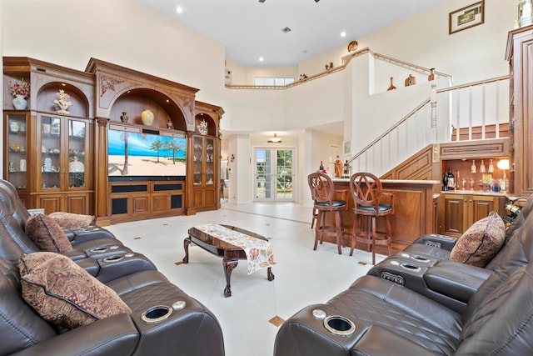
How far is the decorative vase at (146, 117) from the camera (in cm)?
562.5
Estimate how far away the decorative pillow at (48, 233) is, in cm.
167.0
